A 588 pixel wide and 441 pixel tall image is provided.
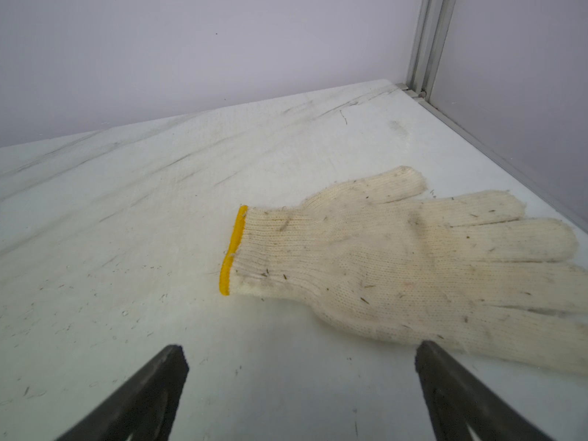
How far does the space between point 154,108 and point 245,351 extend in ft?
1.18

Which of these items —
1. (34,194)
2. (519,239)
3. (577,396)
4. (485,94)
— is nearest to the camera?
(577,396)

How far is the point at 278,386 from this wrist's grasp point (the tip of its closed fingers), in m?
0.05

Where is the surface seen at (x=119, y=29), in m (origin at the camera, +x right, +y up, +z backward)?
(-0.215, 0.219, -0.302)

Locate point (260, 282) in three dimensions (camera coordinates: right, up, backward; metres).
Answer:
(-0.020, -0.035, -0.152)

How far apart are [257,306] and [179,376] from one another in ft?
0.23

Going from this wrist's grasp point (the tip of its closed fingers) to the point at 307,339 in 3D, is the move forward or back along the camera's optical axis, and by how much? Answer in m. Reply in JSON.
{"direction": "forward", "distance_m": 0.050}

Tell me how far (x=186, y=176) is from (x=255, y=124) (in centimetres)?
11.6

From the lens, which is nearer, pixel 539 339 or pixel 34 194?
pixel 539 339

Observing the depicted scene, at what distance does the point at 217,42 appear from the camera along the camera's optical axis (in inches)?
13.02

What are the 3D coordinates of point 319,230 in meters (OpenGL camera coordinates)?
(0.020, -0.007, -0.186)

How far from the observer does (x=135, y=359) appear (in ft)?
0.48

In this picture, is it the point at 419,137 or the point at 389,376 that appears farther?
the point at 419,137

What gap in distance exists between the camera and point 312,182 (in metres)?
0.24

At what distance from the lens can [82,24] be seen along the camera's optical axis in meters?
0.29

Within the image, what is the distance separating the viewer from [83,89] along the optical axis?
1.094 ft

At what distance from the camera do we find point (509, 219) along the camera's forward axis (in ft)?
0.62

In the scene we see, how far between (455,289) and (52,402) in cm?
23.6

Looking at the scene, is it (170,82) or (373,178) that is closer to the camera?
(373,178)

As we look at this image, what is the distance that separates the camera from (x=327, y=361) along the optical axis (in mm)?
138

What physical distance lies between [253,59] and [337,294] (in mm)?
335

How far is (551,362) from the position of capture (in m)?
0.13

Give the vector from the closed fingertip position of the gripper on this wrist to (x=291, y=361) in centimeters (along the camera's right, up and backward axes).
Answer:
(-0.3, -2.4, -4.3)

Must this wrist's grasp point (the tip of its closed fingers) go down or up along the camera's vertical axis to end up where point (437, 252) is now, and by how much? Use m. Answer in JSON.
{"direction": "up", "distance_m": 0.028}

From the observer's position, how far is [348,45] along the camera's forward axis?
1.197ft

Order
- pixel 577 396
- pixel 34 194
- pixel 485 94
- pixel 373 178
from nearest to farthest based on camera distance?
pixel 577 396 < pixel 373 178 < pixel 34 194 < pixel 485 94

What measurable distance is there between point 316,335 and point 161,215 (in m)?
0.17
